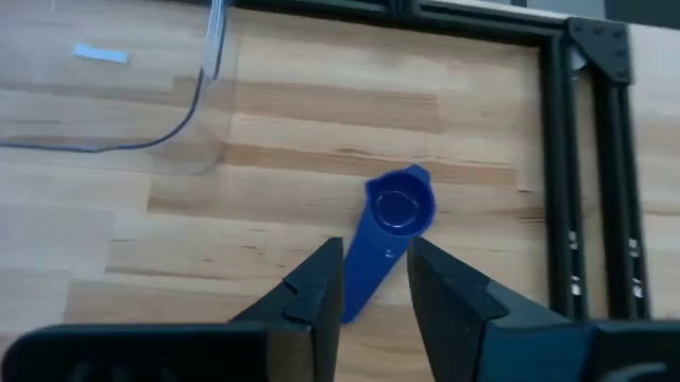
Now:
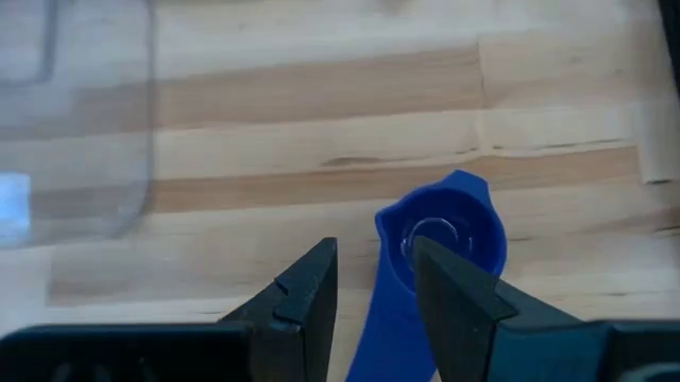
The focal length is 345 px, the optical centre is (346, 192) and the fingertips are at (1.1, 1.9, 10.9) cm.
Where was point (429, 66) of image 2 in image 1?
[406, 102]
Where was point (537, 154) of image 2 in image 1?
[461, 165]
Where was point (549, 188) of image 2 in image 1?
[465, 185]
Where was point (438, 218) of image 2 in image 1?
[400, 191]
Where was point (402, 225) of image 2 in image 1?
[379, 192]
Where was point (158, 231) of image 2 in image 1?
[226, 175]
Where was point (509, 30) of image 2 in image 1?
[456, 89]
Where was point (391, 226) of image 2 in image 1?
[372, 191]
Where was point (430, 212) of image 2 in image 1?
[396, 187]
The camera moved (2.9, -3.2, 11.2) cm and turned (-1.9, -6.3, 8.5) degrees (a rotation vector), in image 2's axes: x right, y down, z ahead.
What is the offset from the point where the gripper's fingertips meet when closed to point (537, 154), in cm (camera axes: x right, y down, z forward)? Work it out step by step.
Same point in image 1: (461, 165)
Lens distortion: small
Without the rotation = (461, 165) rotated by (1.9, 6.3, -8.5) degrees = (499, 132)
Shift in x = 499 - 537 = -38 px
Pixels from centre = 499 - 346 = 153 px
Depth = (focal length * move right - pixels from centre * move ahead) / shift = (345 * 2.9 - 153 * 11.2) / (-38) = (1000.5 - 1713.6) / (-38) = -713.1 / (-38) = 18.8 cm
Right of the camera = (x - centre x) * depth / focal length = (537 - 346) * 18.8 / 345 = 10.4 cm
Down from the camera = (y - centre y) * depth / focal length = (154 - 192) * 18.8 / 345 = -2.1 cm
From the fingertips = (right, down, depth) - fingertips = (10.4, -2.1, 18.8) - (1.1, 1.9, 10.9) = (9.3, -4.0, 7.9) cm
Between the fingers? no
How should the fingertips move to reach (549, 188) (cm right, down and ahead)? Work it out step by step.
Same point in image 1: (465, 185)
Lens distortion: small
Without the rotation = (465, 185) rotated by (1.9, 6.3, -8.5) degrees = (506, 152)
Shift in x = 506 - 549 = -43 px
Pixels from centre = 506 - 346 = 160 px
Depth = (focal length * move right - pixels from centre * move ahead) / shift = (345 * 2.9 - 160 * 11.2) / (-43) = (1000.5 - 1792) / (-43) = -791.5 / (-43) = 18.4 cm
Right of the camera: about 11.0 cm
Down from the camera: about -0.2 cm
From the fingertips = (right, down, depth) - fingertips = (11.0, -0.2, 18.4) - (1.1, 1.9, 10.9) = (9.9, -2.1, 7.5) cm
Between the fingers? no
